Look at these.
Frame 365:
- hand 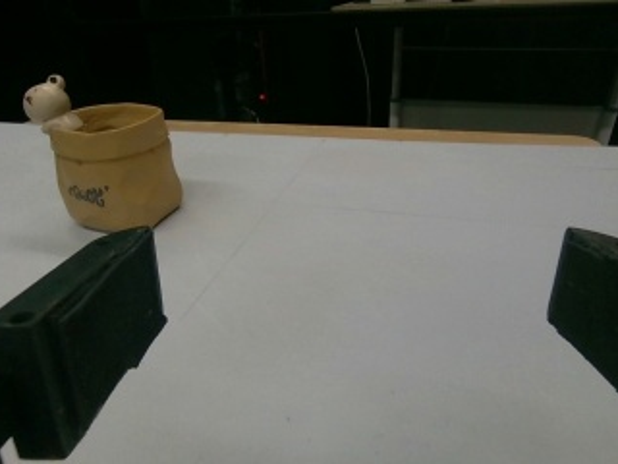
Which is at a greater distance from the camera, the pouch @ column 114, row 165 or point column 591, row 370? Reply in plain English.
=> It's the pouch @ column 114, row 165.
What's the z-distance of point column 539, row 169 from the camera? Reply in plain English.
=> Around 354 millimetres.
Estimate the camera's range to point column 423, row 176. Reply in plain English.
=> Depth: 358 millimetres.
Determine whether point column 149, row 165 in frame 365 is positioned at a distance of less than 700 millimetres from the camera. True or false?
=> true
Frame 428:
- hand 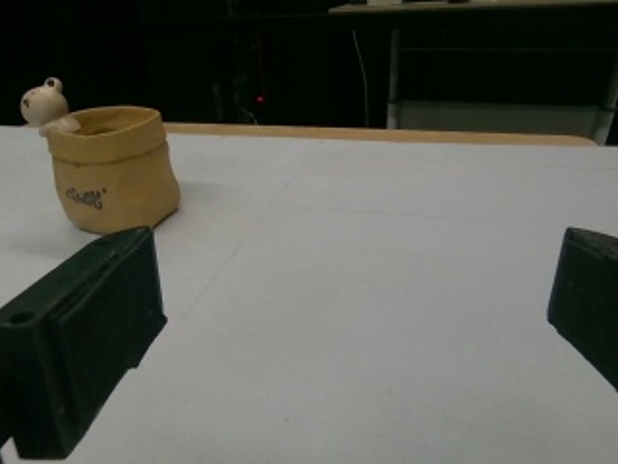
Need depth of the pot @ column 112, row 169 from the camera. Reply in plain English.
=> 278 millimetres from the camera.
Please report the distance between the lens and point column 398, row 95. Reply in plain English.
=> Somewhere near 1689 millimetres.
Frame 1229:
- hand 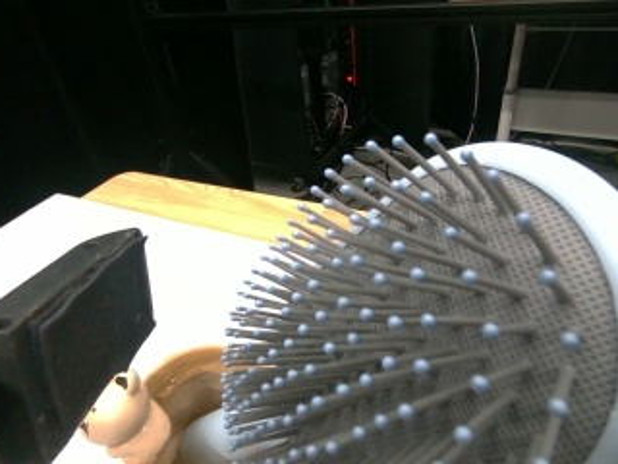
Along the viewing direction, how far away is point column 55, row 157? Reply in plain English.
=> It's roughly 1227 millimetres from the lens.
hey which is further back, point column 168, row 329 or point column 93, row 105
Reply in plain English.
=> Point column 93, row 105 lies farther out.
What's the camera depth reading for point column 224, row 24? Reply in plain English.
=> 1125 millimetres.
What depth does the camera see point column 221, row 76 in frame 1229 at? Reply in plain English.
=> Looks like 1313 millimetres.
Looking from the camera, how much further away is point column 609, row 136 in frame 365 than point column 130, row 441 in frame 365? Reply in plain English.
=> I'd say 1272 millimetres.
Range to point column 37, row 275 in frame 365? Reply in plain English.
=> It's 269 millimetres away.
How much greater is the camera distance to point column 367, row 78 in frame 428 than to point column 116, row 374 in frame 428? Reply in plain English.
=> Point column 367, row 78 in frame 428 sits 1571 millimetres further back.
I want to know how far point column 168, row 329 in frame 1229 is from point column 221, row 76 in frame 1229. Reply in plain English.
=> About 1150 millimetres, straight-line.
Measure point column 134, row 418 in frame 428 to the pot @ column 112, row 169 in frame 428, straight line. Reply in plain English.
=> I get 166 millimetres.
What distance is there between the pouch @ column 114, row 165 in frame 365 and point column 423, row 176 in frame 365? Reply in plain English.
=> It comes to 240 millimetres.
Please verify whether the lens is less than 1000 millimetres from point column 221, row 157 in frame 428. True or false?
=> true
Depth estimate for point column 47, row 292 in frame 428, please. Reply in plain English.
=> Point column 47, row 292 in frame 428 sits about 67 millimetres away.
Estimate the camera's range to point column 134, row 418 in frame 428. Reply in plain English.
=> It's 178 millimetres away.
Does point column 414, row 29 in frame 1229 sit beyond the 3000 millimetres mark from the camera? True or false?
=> false
